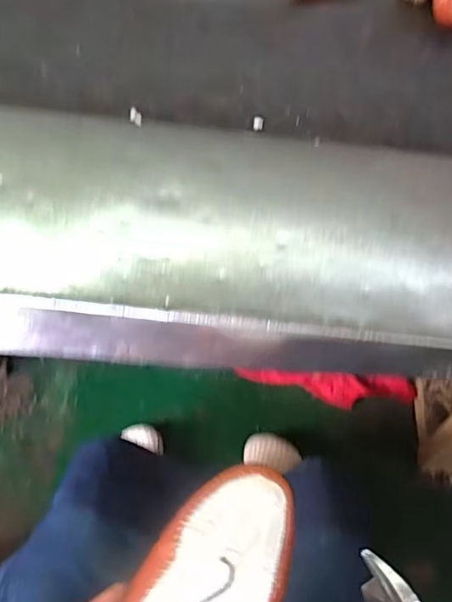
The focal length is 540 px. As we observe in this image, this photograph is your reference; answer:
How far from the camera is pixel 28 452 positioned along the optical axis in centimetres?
106.8

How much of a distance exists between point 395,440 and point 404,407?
0.230 ft

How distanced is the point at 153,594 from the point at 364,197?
382mm

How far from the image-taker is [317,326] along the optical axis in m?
0.427

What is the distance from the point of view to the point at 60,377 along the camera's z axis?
3.743 ft

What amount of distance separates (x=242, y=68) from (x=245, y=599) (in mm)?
575

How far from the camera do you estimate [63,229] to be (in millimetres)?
470

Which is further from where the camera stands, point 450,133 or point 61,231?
point 450,133

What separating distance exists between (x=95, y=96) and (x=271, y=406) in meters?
0.716

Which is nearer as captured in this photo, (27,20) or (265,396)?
(27,20)

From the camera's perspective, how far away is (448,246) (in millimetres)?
482

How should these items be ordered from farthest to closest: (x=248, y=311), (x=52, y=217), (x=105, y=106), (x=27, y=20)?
(x=27, y=20) > (x=105, y=106) > (x=52, y=217) > (x=248, y=311)

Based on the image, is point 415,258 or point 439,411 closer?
point 415,258

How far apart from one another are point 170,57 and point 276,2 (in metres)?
0.207

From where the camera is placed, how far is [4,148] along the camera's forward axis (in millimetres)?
514

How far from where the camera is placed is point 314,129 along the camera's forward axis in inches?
24.60

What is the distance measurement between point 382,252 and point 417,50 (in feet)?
1.267

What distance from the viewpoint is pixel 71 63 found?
0.671 metres

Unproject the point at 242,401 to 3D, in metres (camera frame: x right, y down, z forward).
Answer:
(0.035, 0.217, 1.133)

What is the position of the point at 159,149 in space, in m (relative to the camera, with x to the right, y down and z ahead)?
(-0.063, -0.144, 0.530)

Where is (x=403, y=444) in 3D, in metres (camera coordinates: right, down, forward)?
(0.360, 0.291, 1.058)

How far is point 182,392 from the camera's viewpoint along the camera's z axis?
113.5 cm

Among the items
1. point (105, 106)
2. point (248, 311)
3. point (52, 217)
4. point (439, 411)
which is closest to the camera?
point (248, 311)
